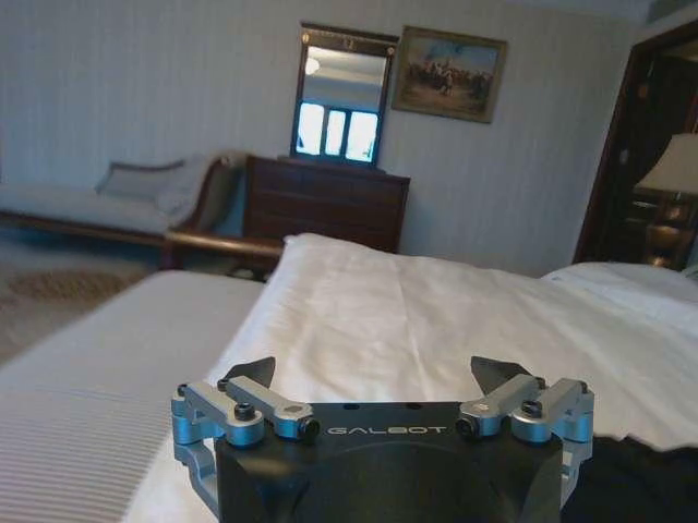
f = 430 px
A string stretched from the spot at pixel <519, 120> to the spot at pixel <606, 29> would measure 3 feet.
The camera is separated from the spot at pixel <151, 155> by 11 feet.
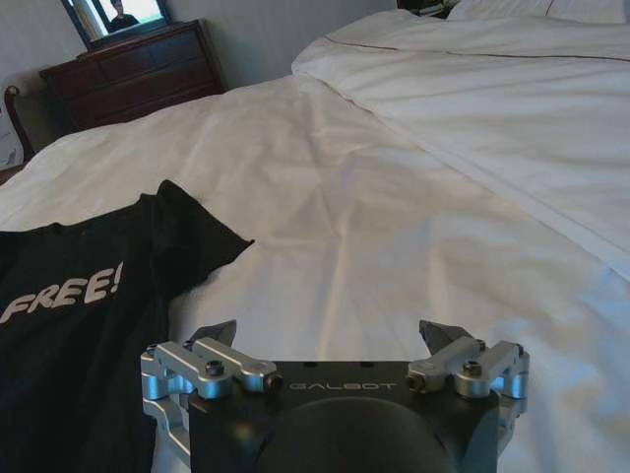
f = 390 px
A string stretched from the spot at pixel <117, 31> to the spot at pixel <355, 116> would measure 10 feet.
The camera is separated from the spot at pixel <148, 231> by 2 feet.
